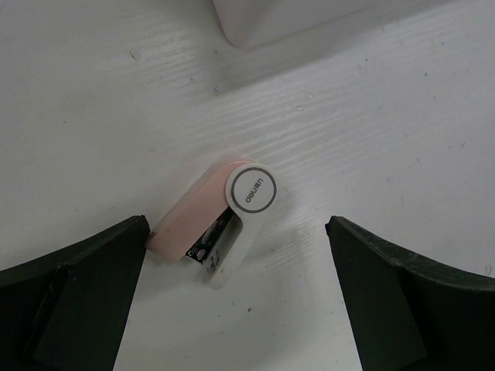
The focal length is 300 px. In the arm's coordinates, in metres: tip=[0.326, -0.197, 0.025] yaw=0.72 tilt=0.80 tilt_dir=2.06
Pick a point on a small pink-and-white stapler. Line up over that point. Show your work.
Small pink-and-white stapler: at (213, 224)
Spot straight below the gripper: (237, 222)
Error right in the image ≈ -0.011 m
Error up in the image ≈ -0.001 m
Image right, in the arm's axes = (cos(yaw), sin(yaw)) = (cos(0.72), sin(0.72)) = (0.752, 0.659)
Image up, in the arm's axes = (-sin(yaw), cos(yaw)) = (-0.659, 0.752)
Move = error right · image right + error up · image up = -0.011 · (0.752, 0.659) + (-0.001) · (-0.659, 0.752) = (-0.008, -0.008) m
New position = tip + move = (0.326, -0.197) + (-0.008, -0.008) = (0.318, -0.205) m
Length of the move = √((-0.008)² + (-0.008)²) = 0.011 m
Lined up to begin with (within 0.02 m)? 0.011 < 0.02, so yes
